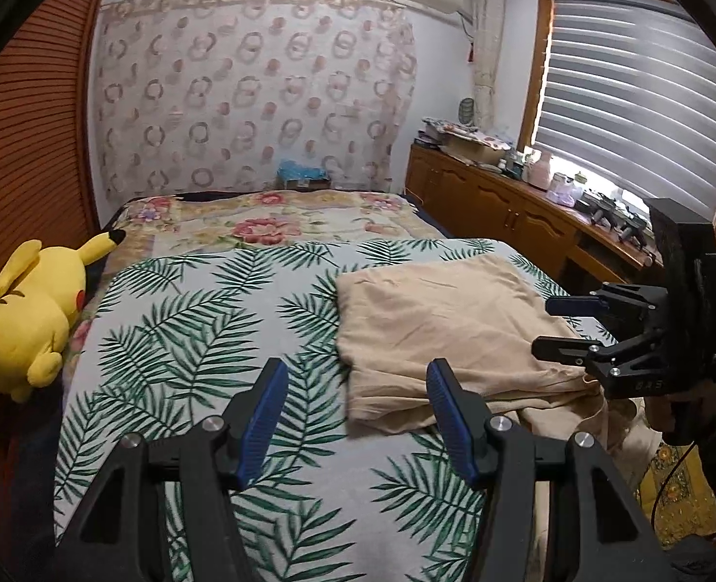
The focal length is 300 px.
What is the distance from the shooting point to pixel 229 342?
260mm

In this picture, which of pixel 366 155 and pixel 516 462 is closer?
pixel 516 462

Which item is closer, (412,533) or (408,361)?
(412,533)

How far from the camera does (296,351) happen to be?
10.49 inches

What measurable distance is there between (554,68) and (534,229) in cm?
123.2

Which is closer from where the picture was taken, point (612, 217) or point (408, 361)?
point (408, 361)

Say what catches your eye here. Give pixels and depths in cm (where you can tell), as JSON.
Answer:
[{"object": "palm-leaf bedspread", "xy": [192, 344], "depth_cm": 24.8}, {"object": "floral blanket", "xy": [274, 222], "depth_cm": 114.8}, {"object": "yellow plush toy", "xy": [26, 314]}, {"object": "cluttered wooden cabinet", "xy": [499, 207], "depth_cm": 150.4}, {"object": "beige garment", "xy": [435, 324], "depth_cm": 26.7}]

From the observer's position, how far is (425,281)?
37.9cm

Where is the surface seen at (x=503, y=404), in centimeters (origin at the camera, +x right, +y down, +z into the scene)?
(12.0, 9.4, 21.4)

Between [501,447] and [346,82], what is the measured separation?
2193 millimetres

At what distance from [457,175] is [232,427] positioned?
198.6 centimetres

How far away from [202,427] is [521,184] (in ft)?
6.018

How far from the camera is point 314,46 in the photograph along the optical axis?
4.833ft

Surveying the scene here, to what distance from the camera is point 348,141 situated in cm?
194.9

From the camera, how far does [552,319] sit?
0.331 meters

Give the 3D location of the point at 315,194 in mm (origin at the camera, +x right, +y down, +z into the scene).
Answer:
(-208, -468, 1404)

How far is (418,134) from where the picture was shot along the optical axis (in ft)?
6.955

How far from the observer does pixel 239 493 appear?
0.502 ft
